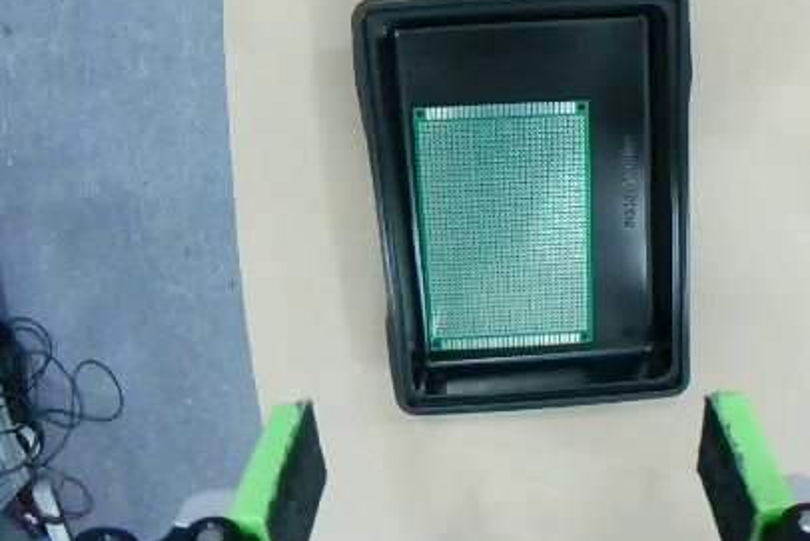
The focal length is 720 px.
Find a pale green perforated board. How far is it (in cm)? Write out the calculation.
Position in the image: (503, 170)
Edges: (500, 104), (511, 345)
Size in the image = √((511 - 500)² + (345 - 104)²) = 241 px
Real size ≈ 11.7 cm
Depth = focal length · real size / size in the image = 720 · 11.7 / 241 = 35.0 cm
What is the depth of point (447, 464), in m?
0.364
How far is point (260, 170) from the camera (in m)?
0.324
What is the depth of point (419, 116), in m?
0.318
